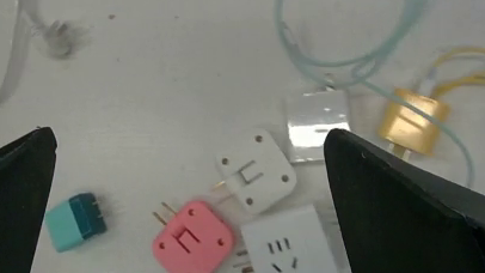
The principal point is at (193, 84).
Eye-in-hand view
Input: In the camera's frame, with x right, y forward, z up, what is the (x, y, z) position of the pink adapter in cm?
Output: (0.3, 40.7, -13.6)
